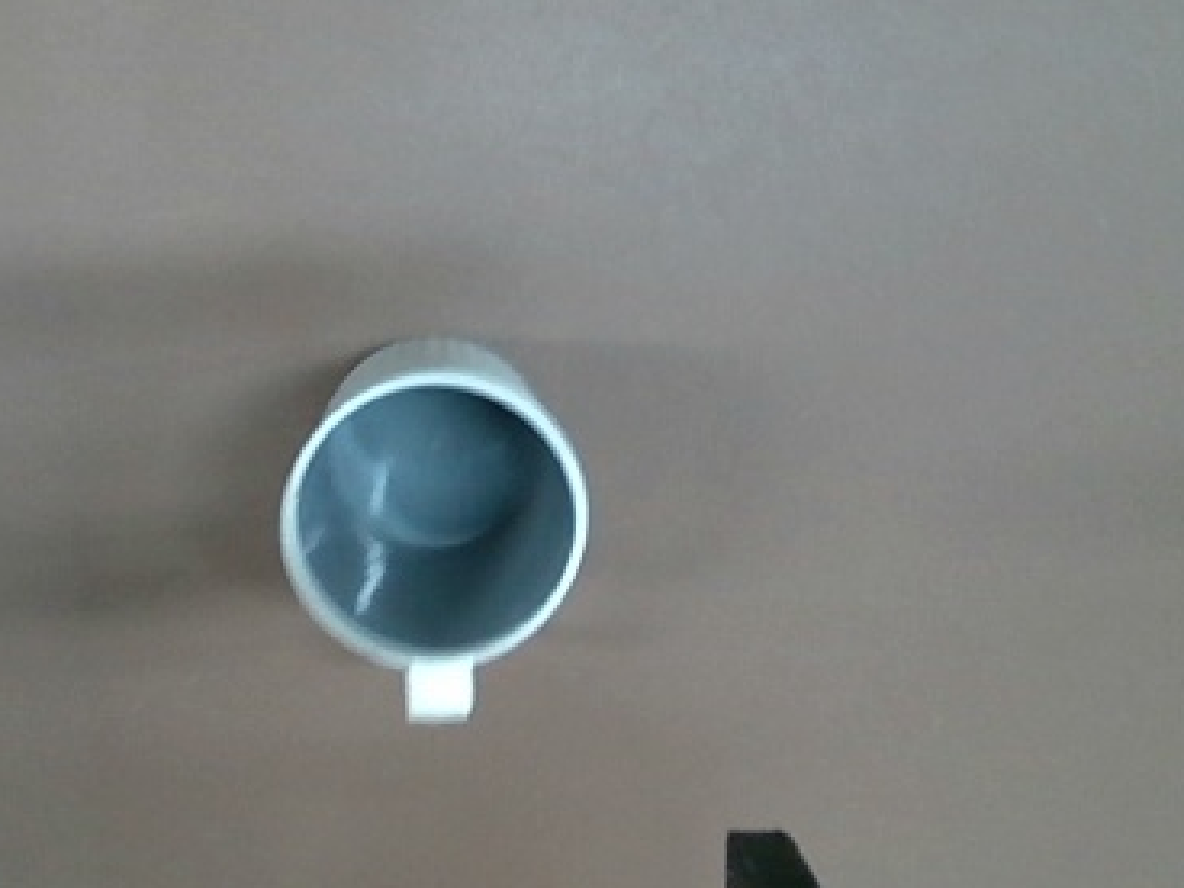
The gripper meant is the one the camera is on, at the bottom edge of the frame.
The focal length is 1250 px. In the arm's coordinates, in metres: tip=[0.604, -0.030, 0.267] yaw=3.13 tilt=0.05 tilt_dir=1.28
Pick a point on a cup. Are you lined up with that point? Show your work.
Cup: at (439, 513)
Spot straight below the gripper: (414, 450)
Gap right in the image: about 0.008 m
Gap up in the image: about -0.022 m
Image right, in the arm's axes = (cos(yaw), sin(yaw)) = (cos(3.13), sin(3.13)) = (-1.000, 0.012)
Image up, in the arm's axes = (-sin(yaw), cos(yaw)) = (-0.012, -1.000)
Move = gap right * image right + gap up * image up = 0.008 * (-1.000, 0.012) + (-0.022) * (-0.012, -1.000) = (-0.008, 0.022) m
New position = tip + move = (0.604, -0.030) + (-0.008, 0.022) = (0.596, -0.008) m
Length of the move = sqrt((-0.008)^2 + 0.022^2) = 0.023 m
Lined up (within 0.02 m)? 0.023 >= 0.02, so no
